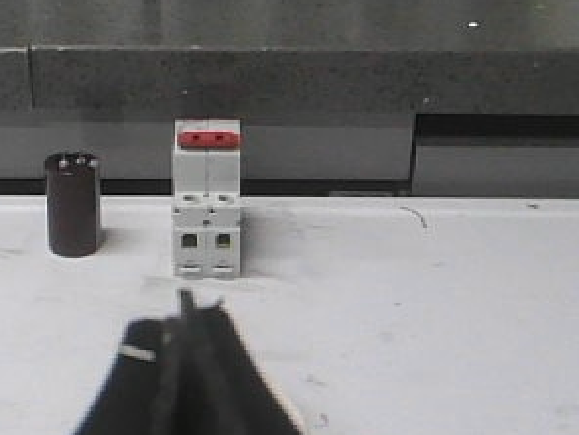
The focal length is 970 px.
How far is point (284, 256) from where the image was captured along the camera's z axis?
0.536 meters

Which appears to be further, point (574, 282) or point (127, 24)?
point (127, 24)

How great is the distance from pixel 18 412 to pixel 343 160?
10.60 inches

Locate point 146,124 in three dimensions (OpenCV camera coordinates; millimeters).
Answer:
(-86, -56, 581)

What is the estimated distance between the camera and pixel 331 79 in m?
0.564

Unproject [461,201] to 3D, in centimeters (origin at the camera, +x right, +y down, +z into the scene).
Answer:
(10.2, -1.0, 60.4)

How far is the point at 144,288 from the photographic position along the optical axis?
50.1cm

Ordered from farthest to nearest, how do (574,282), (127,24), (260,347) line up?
(127,24) → (574,282) → (260,347)

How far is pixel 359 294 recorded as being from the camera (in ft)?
1.660

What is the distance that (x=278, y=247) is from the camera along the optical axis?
54.4cm

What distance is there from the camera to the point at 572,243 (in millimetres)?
563

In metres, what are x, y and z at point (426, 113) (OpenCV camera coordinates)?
(0.079, -0.061, 0.578)

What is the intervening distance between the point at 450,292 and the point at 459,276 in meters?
0.017

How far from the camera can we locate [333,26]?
0.598 meters

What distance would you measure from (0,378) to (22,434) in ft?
0.127

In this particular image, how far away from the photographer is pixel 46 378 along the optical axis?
0.433 meters

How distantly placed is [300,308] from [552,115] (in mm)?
200

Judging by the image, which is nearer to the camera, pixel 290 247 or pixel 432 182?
pixel 290 247

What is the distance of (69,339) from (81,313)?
2.2 cm

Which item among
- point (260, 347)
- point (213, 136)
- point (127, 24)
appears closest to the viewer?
point (260, 347)

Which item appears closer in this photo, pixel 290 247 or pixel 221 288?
pixel 221 288

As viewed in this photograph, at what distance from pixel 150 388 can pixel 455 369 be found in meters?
0.377

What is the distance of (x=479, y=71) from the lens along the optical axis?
56.5 cm
